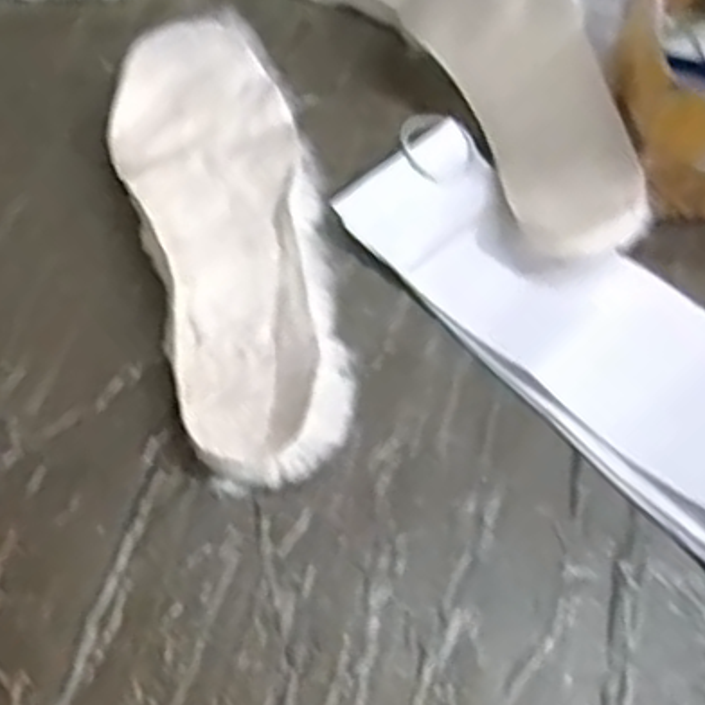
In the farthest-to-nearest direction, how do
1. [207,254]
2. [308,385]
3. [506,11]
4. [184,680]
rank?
[506,11]
[207,254]
[308,385]
[184,680]

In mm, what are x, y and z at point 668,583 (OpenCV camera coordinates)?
(131, 96, 465)

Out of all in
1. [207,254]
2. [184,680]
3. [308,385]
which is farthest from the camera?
[207,254]

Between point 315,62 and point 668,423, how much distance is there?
0.28 m

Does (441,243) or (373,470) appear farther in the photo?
(441,243)

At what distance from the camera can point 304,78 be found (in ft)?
2.02

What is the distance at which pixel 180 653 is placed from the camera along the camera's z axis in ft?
1.41

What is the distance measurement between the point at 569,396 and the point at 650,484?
54 millimetres

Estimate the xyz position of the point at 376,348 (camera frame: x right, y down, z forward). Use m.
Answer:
(0.011, -0.002, 0.512)

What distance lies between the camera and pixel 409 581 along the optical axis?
1.494 ft

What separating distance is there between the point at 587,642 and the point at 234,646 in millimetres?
141

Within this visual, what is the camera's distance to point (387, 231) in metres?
0.55

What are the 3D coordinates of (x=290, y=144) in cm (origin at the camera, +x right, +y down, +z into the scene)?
(-3.2, -10.6, 56.0)

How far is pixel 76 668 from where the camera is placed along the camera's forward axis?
423 millimetres

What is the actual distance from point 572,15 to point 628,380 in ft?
0.62

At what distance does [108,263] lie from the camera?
53.2 cm

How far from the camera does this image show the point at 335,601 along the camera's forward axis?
1.471 feet

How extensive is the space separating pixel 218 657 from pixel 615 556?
171mm

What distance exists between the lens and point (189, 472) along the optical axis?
1.541 feet

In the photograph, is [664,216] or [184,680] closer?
[184,680]

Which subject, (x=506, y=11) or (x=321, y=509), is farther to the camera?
(x=506, y=11)

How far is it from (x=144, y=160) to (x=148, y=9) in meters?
0.14

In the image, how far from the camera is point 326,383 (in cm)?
46.9
